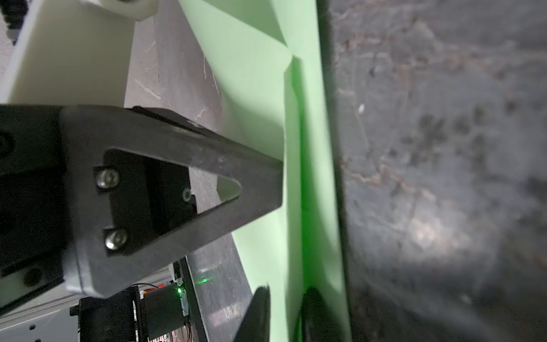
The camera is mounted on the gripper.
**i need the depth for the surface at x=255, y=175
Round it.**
9 cm

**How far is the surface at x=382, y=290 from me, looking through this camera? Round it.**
7 cm

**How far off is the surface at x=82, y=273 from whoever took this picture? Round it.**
10 cm

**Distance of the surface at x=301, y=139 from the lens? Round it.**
8 cm

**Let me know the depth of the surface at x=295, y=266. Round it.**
9 cm

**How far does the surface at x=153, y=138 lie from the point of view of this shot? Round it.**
9 cm

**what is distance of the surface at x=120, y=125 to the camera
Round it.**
9 cm

